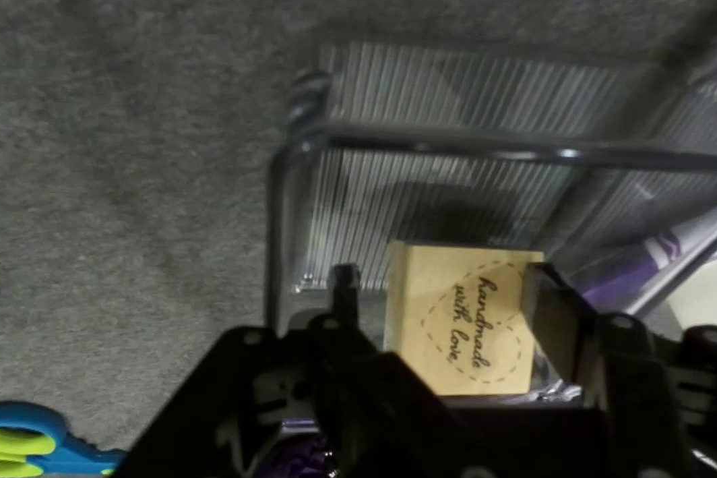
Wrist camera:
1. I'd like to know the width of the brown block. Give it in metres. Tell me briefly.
0.047 m, roughly.
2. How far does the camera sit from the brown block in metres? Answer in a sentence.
The camera is 0.158 m from the brown block.
